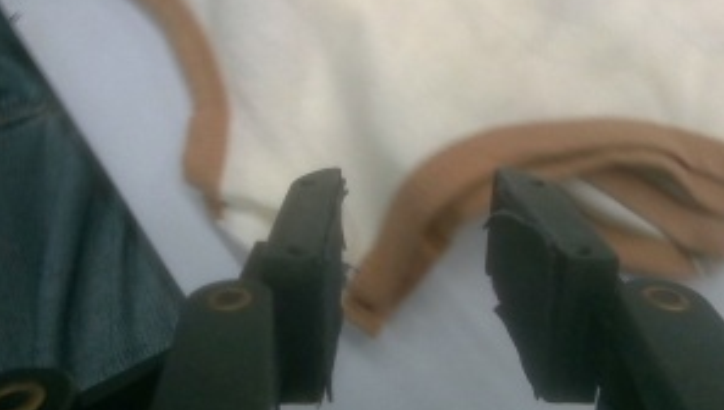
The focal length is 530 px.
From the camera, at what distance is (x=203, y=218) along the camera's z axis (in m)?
0.158

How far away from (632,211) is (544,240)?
0.279ft

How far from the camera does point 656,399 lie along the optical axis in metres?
0.055

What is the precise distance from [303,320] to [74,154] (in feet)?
0.674

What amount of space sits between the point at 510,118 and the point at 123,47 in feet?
0.413

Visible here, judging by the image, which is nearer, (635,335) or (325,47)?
(635,335)

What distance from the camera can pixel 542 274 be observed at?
0.074 m

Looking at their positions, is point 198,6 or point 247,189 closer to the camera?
point 247,189

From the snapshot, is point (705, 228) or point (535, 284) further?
point (705, 228)

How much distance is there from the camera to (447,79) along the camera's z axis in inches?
6.36

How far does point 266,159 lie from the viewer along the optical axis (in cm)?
15.4

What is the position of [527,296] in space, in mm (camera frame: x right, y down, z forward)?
(24, 13, 78)

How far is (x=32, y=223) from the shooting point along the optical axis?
0.718ft

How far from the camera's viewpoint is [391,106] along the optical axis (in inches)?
6.16

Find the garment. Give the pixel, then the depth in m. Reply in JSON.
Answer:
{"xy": [588, 8], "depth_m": 0.165}

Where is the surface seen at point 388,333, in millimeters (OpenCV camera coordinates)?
(7, 35, 148)

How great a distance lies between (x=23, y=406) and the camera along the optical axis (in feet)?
0.183
